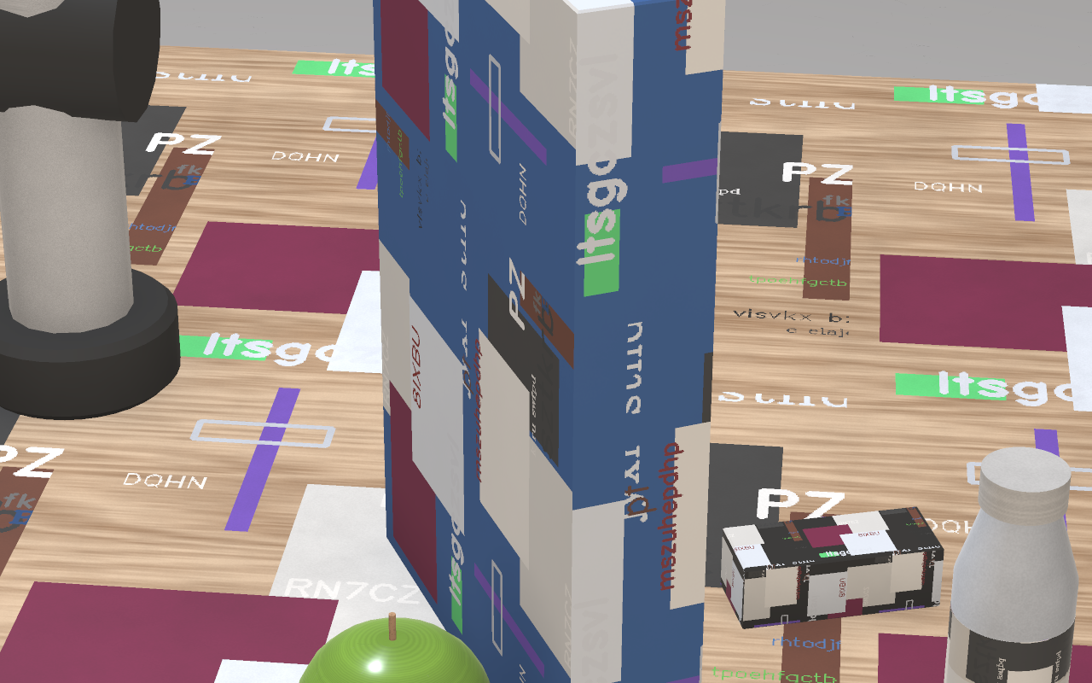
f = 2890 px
[request] Of the bottle at pixel (1015,575) and the box at pixel (831,567), which lies nearer to the camera?
(A) the bottle (B) the box
[reply] A
[request] Could you estimate how far the spot at (792,520) is from the camera?
(A) 1.148 metres (B) 3.481 metres (C) 1.661 metres (D) 2.405 metres
[reply] A
[request] Which of the spot at (1029,622) and the spot at (138,91) is at the greater distance from the camera?
(A) the spot at (1029,622) (B) the spot at (138,91)
[reply] B
[request] distance from camera to the spot at (696,551)?
(A) 0.477 metres (B) 2.030 metres (C) 0.984 metres
[reply] C
[request] From the camera's point of view, is the spot at (418,543) more than 2 metres away?
(A) No (B) Yes
[reply] A
[request] Can you tell how far the spot at (6,128) is from the camera?
(A) 0.269 metres (B) 1.232 metres (C) 0.126 metres (D) 0.575 metres
[reply] B
